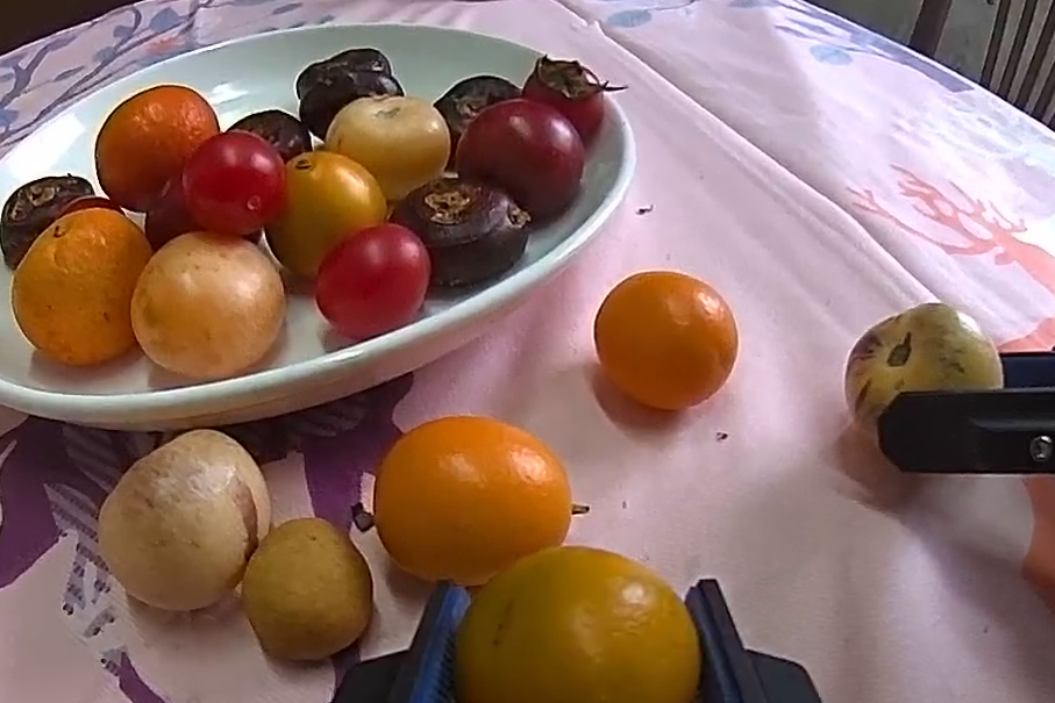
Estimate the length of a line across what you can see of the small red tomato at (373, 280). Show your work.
Real size ≈ 3.2 cm
Edges: (319, 308), (427, 254)
Apparent size = sqrt((427 - 319)^2 + (308 - 254)^2) = 121 px
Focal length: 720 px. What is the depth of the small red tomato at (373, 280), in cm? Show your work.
Depth = focal length * real size / apparent size = 720 * 3.2 / 121 = 19.0 cm
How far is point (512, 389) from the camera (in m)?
0.19
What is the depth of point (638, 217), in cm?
25.6
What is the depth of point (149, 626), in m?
0.14
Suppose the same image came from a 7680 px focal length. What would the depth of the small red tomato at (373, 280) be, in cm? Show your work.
Depth = focal length * real size / apparent size = 7680 * 3.2 / 121 = 203.1 cm
